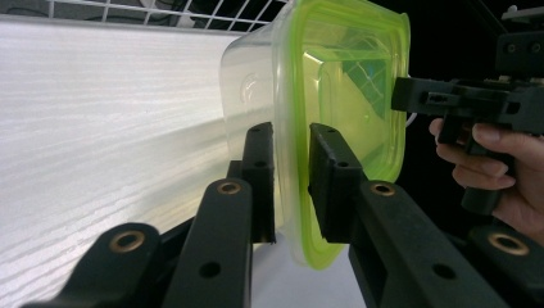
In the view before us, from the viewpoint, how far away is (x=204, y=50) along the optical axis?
38.6 centimetres

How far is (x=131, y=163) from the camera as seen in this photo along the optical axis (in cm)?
33.3

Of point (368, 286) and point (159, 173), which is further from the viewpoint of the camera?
point (159, 173)

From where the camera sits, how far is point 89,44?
0.298 metres

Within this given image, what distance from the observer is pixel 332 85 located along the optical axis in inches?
7.41

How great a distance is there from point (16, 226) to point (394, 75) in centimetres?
33.9

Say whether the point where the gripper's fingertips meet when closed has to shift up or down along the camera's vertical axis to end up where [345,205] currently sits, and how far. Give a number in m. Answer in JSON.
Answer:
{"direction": "down", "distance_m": 0.020}

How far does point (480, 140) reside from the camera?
19.4cm

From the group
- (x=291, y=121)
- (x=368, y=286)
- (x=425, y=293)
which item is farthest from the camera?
(x=291, y=121)

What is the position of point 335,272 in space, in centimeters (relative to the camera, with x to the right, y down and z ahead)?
(10.1, 18.9, 44.3)

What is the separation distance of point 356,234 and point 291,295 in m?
0.341

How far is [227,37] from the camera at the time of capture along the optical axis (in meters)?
0.405

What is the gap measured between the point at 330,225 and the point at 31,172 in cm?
30.6

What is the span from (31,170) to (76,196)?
4.6 centimetres

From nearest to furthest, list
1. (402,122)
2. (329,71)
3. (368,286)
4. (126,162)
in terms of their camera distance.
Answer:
(368,286) → (329,71) → (402,122) → (126,162)

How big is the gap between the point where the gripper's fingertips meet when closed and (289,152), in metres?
0.005

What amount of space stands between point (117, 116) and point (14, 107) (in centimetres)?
9.2

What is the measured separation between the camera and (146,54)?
0.339 meters

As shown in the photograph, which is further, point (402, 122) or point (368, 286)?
point (402, 122)

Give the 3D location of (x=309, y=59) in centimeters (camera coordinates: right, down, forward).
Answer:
(2.4, -5.9, 17.4)

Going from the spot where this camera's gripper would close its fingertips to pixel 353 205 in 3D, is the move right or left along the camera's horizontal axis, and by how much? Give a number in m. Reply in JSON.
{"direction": "right", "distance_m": 0.019}

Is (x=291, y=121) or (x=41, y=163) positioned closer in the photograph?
(x=291, y=121)

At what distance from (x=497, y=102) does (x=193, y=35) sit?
1.109 ft

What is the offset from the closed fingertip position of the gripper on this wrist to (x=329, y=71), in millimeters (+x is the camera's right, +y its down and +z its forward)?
(33, -50, 76)

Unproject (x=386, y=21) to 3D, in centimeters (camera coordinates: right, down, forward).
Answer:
(7.5, -8.7, 18.1)

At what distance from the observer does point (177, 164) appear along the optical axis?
370mm

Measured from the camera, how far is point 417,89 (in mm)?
188
